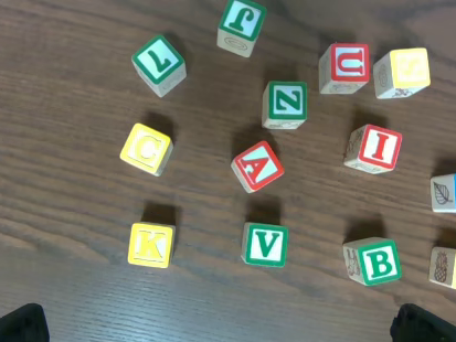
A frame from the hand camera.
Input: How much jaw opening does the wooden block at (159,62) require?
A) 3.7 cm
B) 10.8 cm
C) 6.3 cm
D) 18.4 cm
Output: A
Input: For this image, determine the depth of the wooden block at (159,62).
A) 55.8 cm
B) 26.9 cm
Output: B
